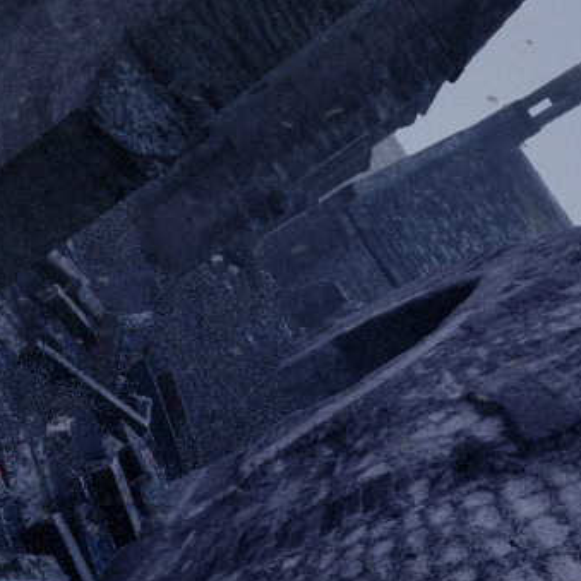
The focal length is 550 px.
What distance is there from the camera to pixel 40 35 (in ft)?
10.2

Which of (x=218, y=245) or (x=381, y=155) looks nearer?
(x=218, y=245)

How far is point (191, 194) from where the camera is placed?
7.83 meters

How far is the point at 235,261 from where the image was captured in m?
11.1

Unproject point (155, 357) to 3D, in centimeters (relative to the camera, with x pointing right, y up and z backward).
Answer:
(-139, -66, -550)

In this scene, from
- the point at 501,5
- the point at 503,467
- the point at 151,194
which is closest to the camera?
the point at 503,467

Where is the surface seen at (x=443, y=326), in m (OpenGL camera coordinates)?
(1.27, -0.28, -5.05)

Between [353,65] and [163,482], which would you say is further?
[353,65]

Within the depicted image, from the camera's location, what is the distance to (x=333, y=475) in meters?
3.25

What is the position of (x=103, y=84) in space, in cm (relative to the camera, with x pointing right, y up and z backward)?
(-91, 101, -249)

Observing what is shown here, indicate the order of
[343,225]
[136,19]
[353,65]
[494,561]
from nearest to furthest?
1. [494,561]
2. [136,19]
3. [353,65]
4. [343,225]

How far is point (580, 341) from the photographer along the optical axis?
9.59 feet

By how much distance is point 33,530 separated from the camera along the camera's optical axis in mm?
3372

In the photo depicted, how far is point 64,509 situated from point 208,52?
322 cm

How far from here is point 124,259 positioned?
22.0ft

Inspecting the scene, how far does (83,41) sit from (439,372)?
2.88 meters

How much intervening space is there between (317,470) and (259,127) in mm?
5362

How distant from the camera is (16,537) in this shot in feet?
11.1

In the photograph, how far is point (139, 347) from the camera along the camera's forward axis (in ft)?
20.1

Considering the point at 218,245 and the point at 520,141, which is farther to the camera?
the point at 520,141

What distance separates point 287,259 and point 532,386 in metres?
13.3

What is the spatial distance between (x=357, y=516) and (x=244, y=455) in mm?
2496

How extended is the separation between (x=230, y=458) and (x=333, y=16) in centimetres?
364
